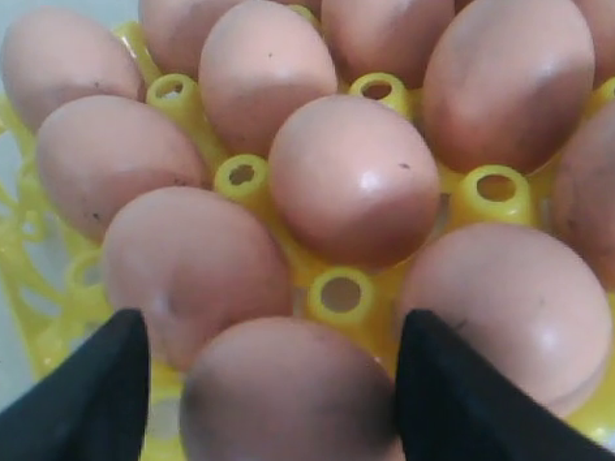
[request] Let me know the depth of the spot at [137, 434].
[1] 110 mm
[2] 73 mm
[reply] 1
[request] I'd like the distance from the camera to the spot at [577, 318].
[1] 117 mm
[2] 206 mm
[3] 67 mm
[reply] 1
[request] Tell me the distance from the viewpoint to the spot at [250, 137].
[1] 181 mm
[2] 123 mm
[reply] 1
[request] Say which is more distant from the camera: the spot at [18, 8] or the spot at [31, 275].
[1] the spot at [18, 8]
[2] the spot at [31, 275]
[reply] 1
